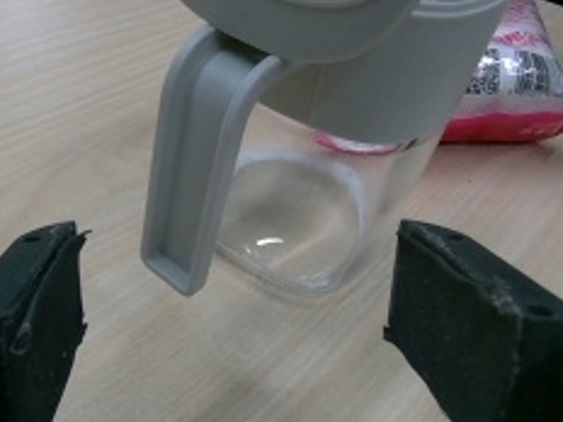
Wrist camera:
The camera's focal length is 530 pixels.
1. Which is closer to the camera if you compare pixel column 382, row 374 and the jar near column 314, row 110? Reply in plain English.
Depth-wise, of pixel column 382, row 374 and the jar near column 314, row 110, the nearer is the jar near column 314, row 110.
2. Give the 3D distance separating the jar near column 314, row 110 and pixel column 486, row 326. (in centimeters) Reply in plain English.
In the real scene, the jar near column 314, row 110 and pixel column 486, row 326 are separated by 8 cm, point to point.
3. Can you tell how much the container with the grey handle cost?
No, I can't tell its price from the photo.
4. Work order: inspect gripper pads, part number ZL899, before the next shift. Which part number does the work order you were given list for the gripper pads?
The work order lists part number ZL899.
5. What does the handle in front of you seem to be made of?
Grey plastic.
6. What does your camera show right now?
I see a clear container with a grey top and handle on a wood-grain surface between two dark gripper fingers, with a pink and white package behind it.
